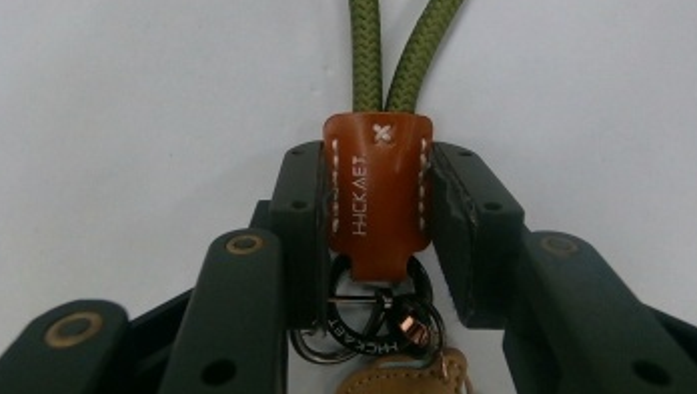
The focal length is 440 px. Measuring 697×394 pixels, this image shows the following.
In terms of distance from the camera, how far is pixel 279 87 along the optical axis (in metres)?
0.108

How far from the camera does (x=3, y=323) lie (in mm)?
112

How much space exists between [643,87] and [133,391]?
0.129 m

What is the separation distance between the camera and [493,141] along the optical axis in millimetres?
109

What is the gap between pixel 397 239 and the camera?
89mm

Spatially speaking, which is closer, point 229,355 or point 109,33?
point 229,355

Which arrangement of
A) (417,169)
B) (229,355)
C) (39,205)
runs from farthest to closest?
(39,205) → (417,169) → (229,355)

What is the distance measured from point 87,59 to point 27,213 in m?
0.042

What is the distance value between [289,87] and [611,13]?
83mm

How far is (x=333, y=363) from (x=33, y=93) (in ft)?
0.328

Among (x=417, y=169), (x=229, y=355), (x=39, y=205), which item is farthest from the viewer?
(x=39, y=205)

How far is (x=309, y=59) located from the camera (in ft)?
0.354

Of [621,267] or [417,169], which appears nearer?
[417,169]

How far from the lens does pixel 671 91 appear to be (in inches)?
4.29

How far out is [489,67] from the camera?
10.8cm

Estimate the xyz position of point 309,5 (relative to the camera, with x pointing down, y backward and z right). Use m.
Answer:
(-0.048, -0.107, -0.010)

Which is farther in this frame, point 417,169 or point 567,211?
point 567,211

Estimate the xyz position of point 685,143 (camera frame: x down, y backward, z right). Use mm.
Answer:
(-14, -110, 87)

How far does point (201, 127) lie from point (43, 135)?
0.041 meters

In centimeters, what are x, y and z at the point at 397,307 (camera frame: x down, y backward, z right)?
(2.3, -9.2, 1.0)

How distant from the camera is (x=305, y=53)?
0.353 ft

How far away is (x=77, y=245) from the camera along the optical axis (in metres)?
0.111
